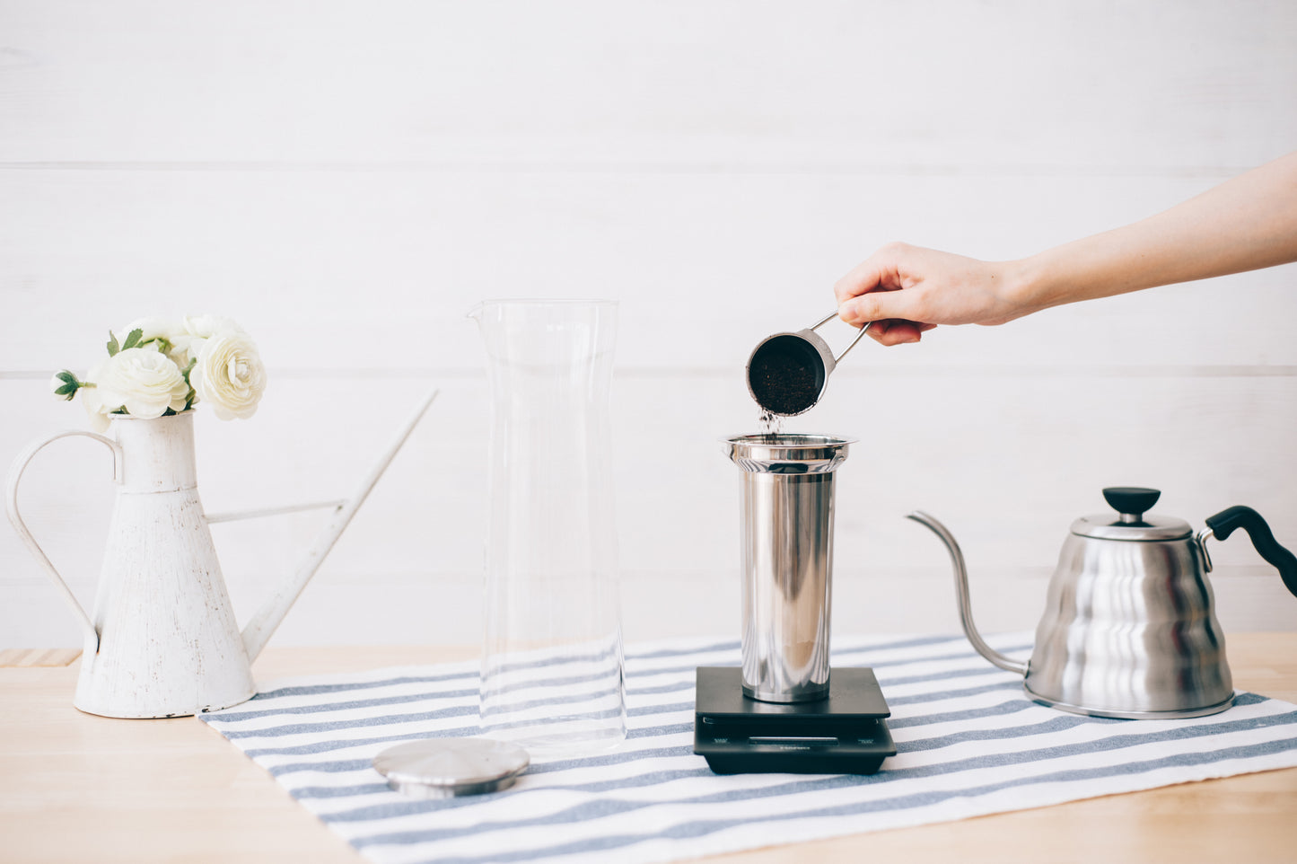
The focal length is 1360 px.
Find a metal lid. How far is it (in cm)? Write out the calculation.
Pixel: (451, 767)
Edges: (375, 768), (530, 763)
Span in the image = √((530 - 375)² + (768 - 763)²) = 155 px
True span ≈ 8.9 cm
Depth = focal length · true span / span in the image = 1360 · 8.9 / 155 = 78.1 cm
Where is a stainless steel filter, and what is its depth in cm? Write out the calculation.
Pixel: (786, 562)
Edges: (786, 435), (786, 700)
Span in the image = 700 - 435 = 265 px
True span ≈ 16.3 cm
Depth = focal length · true span / span in the image = 1360 · 16.3 / 265 = 83.7 cm
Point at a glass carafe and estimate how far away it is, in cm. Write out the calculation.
Pixel: (553, 530)
Edges: (548, 304), (556, 752)
Span in the image = √((556 - 548)² + (752 - 304)²) = 448 px
True span ≈ 27.2 cm
Depth = focal length · true span / span in the image = 1360 · 27.2 / 448 = 82.6 cm
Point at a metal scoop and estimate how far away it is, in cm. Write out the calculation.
Pixel: (793, 368)
Edges: (754, 399), (871, 321)
Span in the image = √((871 - 754)² + (399 - 321)²) = 141 px
True span ≈ 9.4 cm
Depth = focal length · true span / span in the image = 1360 · 9.4 / 141 = 90.7 cm
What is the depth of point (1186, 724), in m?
0.889
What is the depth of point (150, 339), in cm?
91.1
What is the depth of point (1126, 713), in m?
0.894
